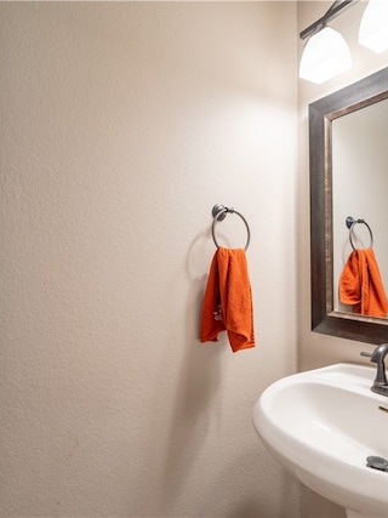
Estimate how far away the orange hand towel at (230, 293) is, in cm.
111.4
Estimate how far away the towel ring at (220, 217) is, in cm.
118.8
